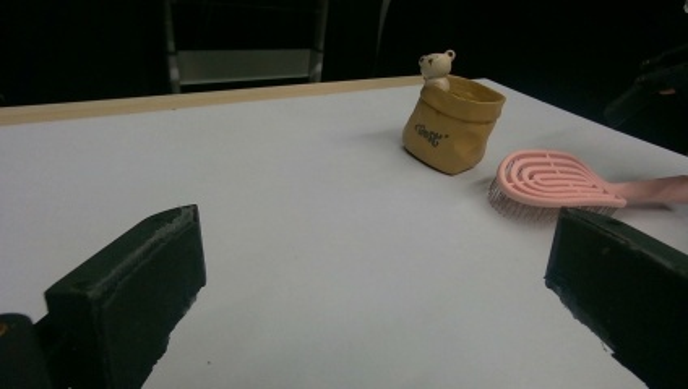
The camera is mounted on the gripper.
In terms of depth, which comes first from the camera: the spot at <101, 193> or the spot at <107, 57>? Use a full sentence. In the depth comparison of the spot at <101, 193> and the spot at <107, 57>, the closer one is the spot at <101, 193>.
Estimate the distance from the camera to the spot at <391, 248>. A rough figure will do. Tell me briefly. The spot at <391, 248> is at a depth of 25 centimetres.
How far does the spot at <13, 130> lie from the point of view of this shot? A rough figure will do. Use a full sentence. The spot at <13, 130> appears at a camera distance of 30 centimetres.
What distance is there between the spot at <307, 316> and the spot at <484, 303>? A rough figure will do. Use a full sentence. The segment joining the spot at <307, 316> and the spot at <484, 303> has a length of 11 centimetres.
